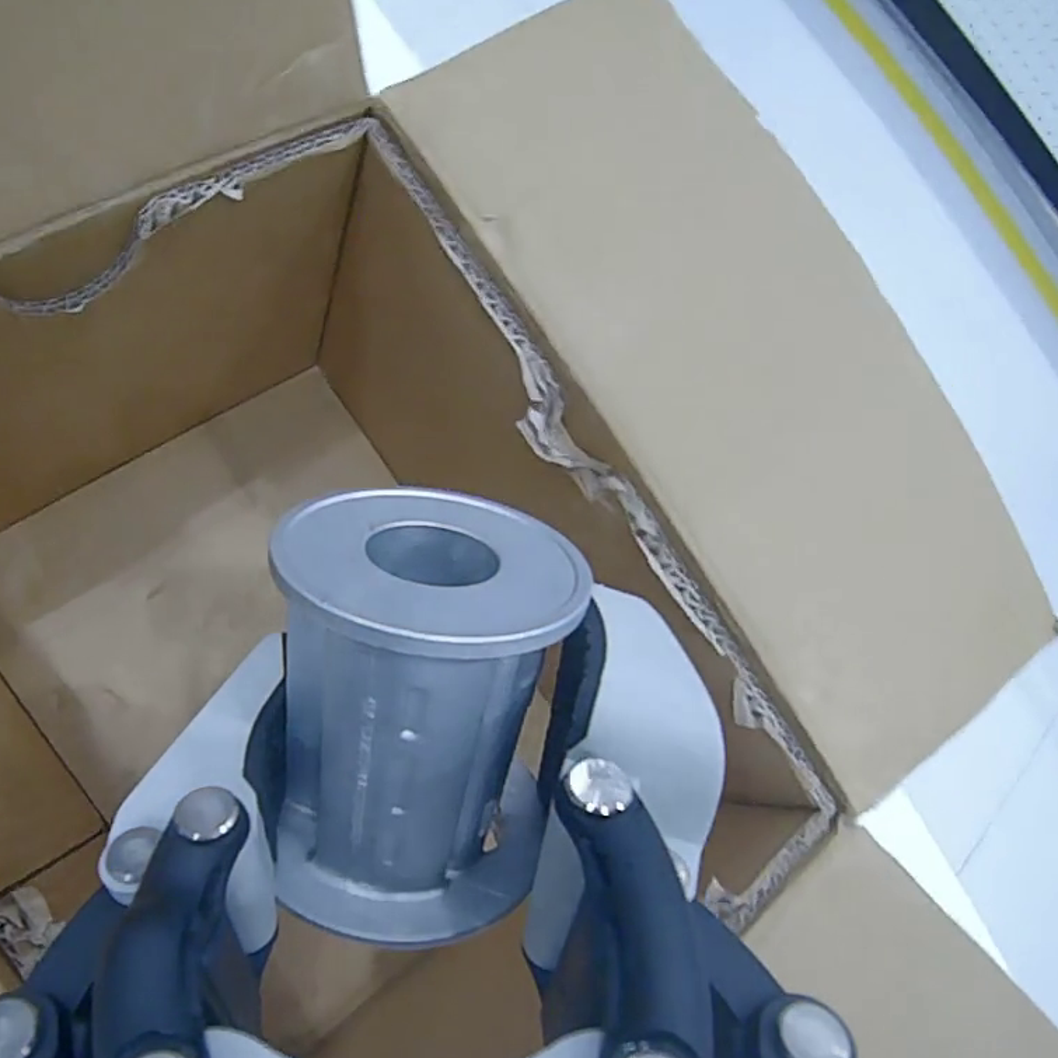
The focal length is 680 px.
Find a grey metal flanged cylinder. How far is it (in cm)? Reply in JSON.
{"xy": [402, 739], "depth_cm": 9.7}
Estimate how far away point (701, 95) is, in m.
0.240
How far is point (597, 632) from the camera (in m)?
0.101
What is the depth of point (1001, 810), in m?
1.299
